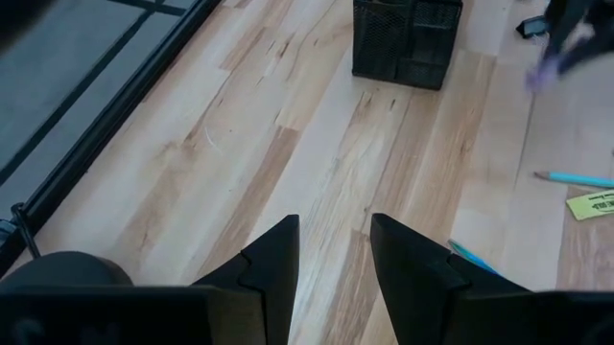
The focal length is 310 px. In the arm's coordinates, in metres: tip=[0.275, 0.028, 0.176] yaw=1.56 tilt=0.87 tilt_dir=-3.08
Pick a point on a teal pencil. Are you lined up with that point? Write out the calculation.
Teal pencil: at (563, 177)
Going straight down, the gripper lands at: (339, 302)
Error right in the image ~ 0.218 m
Error up in the image ~ 0.106 m
Image right, in the arm's axes = (cos(yaw), sin(yaw)) = (cos(1.56), sin(1.56)) = (0.011, 1.000)
Image up, in the arm's axes = (-sin(yaw), cos(yaw)) = (-1.000, 0.011)
Move = error right * image right + error up * image up = 0.218 * (0.011, 1.000) + 0.106 * (-1.000, 0.011) = (-0.104, 0.219) m
Target = tip + move = (0.275, 0.028) + (-0.104, 0.219) = (0.171, 0.247) m
Length of the move = sqrt((-0.104)**2 + 0.219**2) = 0.242 m
Lined up (within 0.02 m)? 0.242 >= 0.02, so no
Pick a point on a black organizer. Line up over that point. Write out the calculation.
Black organizer: at (404, 28)
Going straight down, the gripper lands at: (339, 302)
Error right in the image ~ 0.075 m
Error up in the image ~ 0.241 m
Image right, in the arm's axes = (cos(yaw), sin(yaw)) = (cos(1.56), sin(1.56)) = (0.011, 1.000)
Image up, in the arm's axes = (-sin(yaw), cos(yaw)) = (-1.000, 0.011)
Move = error right * image right + error up * image up = 0.075 * (0.011, 1.000) + 0.241 * (-1.000, 0.011) = (-0.240, 0.078) m
Target = tip + move = (0.275, 0.028) + (-0.240, 0.078) = (0.035, 0.106) m
Length of the move = sqrt((-0.240)**2 + 0.078**2) = 0.252 m
Lined up already (within 0.02 m)? 0.252 >= 0.02, so no
